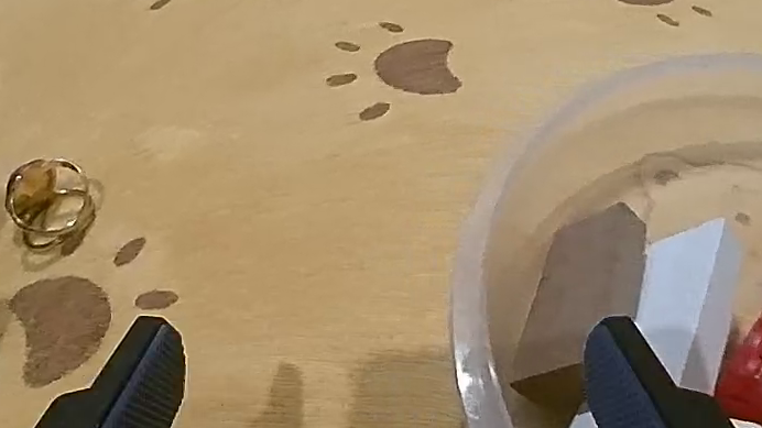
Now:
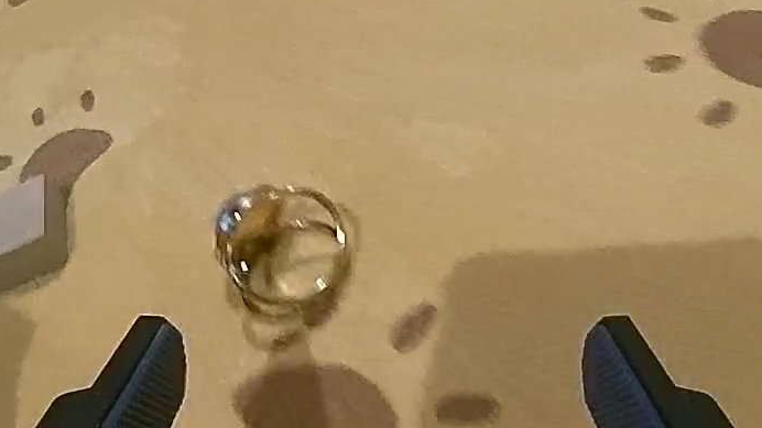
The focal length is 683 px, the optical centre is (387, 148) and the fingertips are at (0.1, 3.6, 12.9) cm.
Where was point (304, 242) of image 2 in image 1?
[67, 203]
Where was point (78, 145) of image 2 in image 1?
out of view
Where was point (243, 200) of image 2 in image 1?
[25, 169]
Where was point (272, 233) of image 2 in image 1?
[48, 197]
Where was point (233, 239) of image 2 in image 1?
[16, 194]
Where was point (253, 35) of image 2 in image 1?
[55, 72]
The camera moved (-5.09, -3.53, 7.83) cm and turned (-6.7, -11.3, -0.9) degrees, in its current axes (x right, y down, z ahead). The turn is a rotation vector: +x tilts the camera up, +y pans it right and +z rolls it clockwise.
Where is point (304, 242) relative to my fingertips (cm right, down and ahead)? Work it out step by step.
In image 1: (67, 203)
Lens distortion: noticeable, but triangulation still works here
Corrected for the turn = (67, 203) rotated by (6.7, 11.3, 0.9) degrees = (220, 118)
Disparity in y = 118 - 242 = -124 px
Pixels from centre = 118 - 148 = -30 px
Depth = (focal length × move down - pixels from centre × move ahead) / disparity = (683 × (-3.53) - (-30) × 7.83) / (-124) = (-2410.99 - (-234.9)) / (-124) = -2176.09 / (-124) = 17.5 cm
Right of the camera = (x - centre x) × depth / focal length = (304 - 387) × 17.5 / 683 = -2.1 cm
Down from the camera = (y - centre y) × depth / focal length = (242 - 148) × 17.5 / 683 = 2.4 cm
Offset = (right, down, depth) - fingertips = (-2.1, 2.4, 17.5) - (0.1, 3.6, 12.9) = (-2.2, -1.2, 4.6) cm
Between the fingers? no
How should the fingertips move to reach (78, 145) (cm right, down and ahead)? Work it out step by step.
In image 1: out of view, so can't triangulate
Estimated depth ≈ 23.3 cm
Right of the camera ≈ -11.4 cm
Down from the camera ≈ -0.1 cm
Offset = (right, down, depth) - fingertips = (-11.4, -0.1, 23.3) - (0.1, 3.6, 12.9) = (-11.5, -3.7, 10.4) cm
Between the fingers? no
